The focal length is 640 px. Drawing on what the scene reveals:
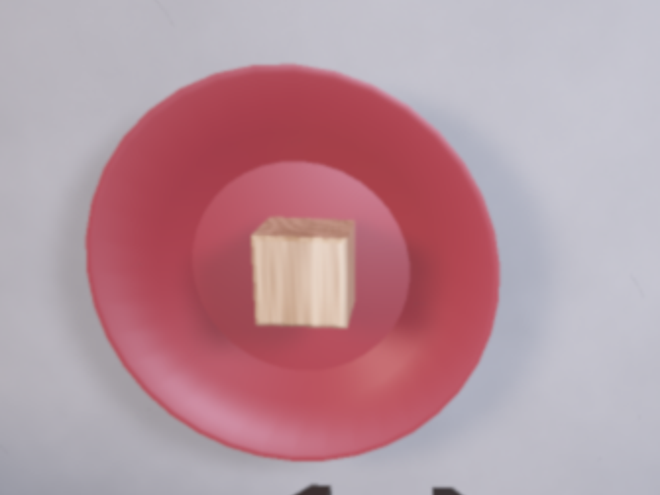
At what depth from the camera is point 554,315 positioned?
0.26m

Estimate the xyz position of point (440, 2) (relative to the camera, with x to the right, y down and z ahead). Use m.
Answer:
(0.042, -0.086, 0.236)

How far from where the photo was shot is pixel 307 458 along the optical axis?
26.6cm

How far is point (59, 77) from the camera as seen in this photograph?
262mm

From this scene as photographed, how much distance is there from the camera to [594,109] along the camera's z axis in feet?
0.78

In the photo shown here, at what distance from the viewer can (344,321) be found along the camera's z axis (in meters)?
0.23

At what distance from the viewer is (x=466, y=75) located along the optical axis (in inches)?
9.48

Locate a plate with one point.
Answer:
[201, 262]

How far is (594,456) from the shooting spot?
0.892 ft

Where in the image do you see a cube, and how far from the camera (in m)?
(305,272), 0.229 m

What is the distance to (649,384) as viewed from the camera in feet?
0.85
